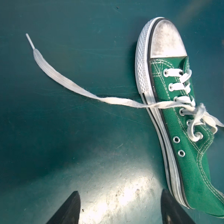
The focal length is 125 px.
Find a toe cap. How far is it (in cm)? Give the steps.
Location: (166, 42)
Endpoints: (167, 19), (168, 57)
Size in pixels = √((168 - 167)² + (57 - 19)²) = 38 px
Actual size ≈ 4.7 cm
Distance = focal length × actual size / size in pixels = 125 × 4.7 / 38 = 15.5 cm
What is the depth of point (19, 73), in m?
0.128
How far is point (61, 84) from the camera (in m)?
0.143
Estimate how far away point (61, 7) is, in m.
0.148
